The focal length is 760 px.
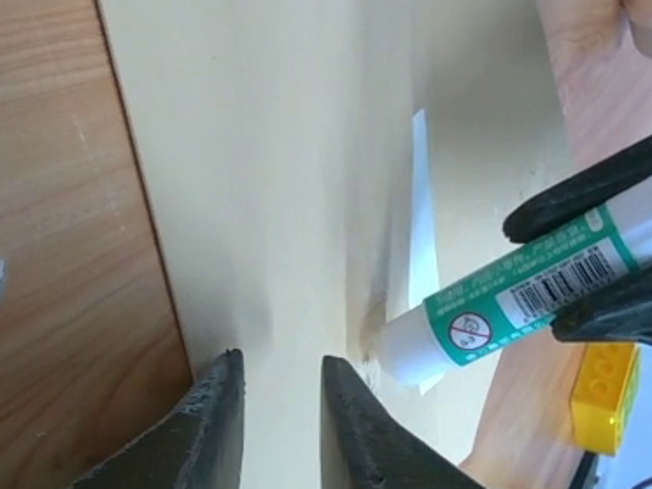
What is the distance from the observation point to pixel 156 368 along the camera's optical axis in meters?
0.133

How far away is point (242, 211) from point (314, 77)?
0.034 meters

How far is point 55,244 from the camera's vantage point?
0.108m

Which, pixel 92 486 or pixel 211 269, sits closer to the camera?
pixel 92 486

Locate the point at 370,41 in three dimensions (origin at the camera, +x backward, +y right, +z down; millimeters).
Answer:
(-178, 10, -47)

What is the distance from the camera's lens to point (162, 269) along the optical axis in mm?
130

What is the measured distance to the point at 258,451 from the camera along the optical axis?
0.554ft

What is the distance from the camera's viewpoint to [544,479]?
522 millimetres

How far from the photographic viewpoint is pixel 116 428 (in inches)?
4.98

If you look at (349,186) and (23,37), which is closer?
(23,37)

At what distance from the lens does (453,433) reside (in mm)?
297

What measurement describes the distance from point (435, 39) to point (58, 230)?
5.31 inches

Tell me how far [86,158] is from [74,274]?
0.017 metres

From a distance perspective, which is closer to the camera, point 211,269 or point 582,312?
point 211,269

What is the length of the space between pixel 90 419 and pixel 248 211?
0.165ft

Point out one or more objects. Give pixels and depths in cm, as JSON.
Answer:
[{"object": "green-and-white glue stick", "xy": [531, 297], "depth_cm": 17.2}]

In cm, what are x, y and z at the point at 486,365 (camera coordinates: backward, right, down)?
(-32.1, 6.7, 5.1)

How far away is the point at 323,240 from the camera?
177mm
